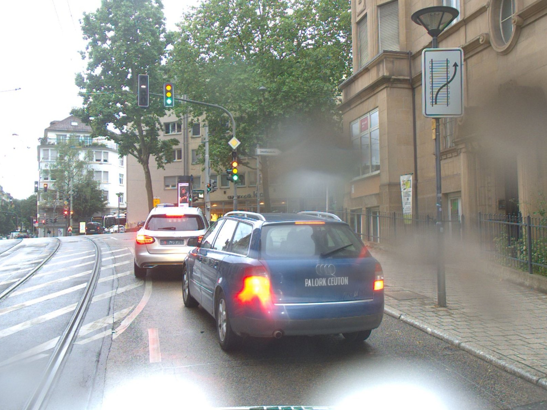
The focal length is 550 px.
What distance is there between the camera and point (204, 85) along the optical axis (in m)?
47.9

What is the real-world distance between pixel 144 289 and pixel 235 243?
4.54 meters

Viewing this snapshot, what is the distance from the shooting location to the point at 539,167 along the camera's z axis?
12342 millimetres

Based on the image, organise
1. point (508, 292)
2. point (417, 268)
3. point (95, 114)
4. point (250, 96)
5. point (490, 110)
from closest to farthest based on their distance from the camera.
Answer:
point (508, 292) → point (417, 268) → point (490, 110) → point (250, 96) → point (95, 114)

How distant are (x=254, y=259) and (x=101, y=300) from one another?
4351 mm

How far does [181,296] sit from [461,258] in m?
8.07

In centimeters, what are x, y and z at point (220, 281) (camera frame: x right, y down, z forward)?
(-61, 83, 628)

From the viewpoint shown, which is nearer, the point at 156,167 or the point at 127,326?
the point at 127,326

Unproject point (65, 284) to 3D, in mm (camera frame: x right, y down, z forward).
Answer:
(-4117, 1498, 10868)

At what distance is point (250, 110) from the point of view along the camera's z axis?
42.7 meters

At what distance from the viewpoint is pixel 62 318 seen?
24.8 ft

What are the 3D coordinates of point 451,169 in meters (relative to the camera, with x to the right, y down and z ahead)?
(5.22, -0.99, 16.34)

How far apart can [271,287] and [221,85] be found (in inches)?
1751

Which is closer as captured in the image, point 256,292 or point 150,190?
point 256,292

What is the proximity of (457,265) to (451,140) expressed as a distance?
16.1ft

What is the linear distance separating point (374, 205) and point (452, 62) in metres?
11.0

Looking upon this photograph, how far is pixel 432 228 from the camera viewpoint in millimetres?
16615

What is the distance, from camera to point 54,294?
979 cm

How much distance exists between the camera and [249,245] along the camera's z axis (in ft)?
22.1

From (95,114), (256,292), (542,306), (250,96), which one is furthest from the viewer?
(95,114)

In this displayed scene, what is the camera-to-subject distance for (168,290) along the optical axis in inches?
436

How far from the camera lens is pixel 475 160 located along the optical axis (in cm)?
1442

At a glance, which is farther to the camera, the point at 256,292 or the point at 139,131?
the point at 139,131
